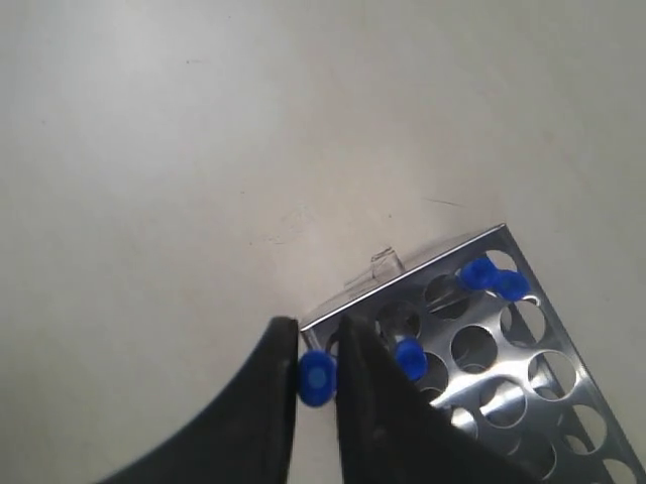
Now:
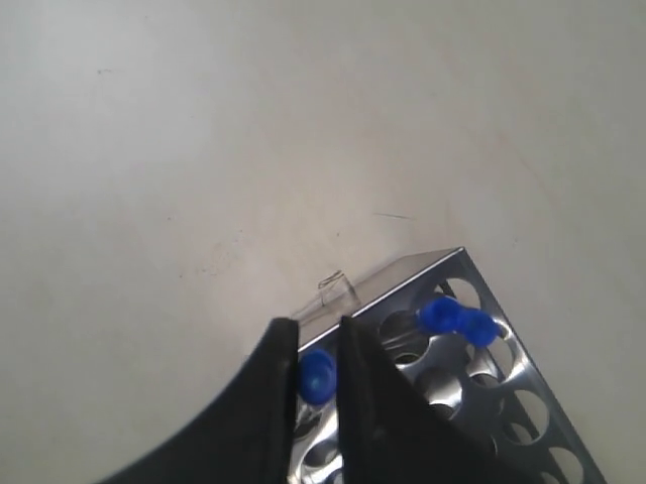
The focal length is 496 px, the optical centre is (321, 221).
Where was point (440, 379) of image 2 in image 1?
[477, 337]
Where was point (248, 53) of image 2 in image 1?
[317, 50]
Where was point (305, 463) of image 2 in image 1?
hidden
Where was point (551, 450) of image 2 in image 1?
[577, 407]
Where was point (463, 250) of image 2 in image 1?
[505, 226]
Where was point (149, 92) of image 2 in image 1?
[230, 83]
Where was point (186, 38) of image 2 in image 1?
[263, 36]
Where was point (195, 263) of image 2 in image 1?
[263, 233]
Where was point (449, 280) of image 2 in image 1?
[489, 251]
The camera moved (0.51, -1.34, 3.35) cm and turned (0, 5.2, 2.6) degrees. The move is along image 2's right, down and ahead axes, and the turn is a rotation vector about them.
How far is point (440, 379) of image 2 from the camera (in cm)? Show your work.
Match in image 1: (477, 337)
Lens distortion: small
Without the rotation = (477, 337) rotated by (0, -5.2, -2.6) degrees = (434, 328)
Shift in y = 328 - 379 = -51 px
Pixels from centre = 328 - 221 = 107 px
Depth = (focal length × move down - pixels from centre × move ahead) / shift = (496 × (-1.34) - 107 × 3.35) / (-51) = (-664.64 - 358.45) / (-51) = -1023.09 / (-51) = 20.1 cm
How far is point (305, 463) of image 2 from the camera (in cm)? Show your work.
Match in image 1: hidden, so can't triangulate
Estimated depth ≈ 18.8 cm
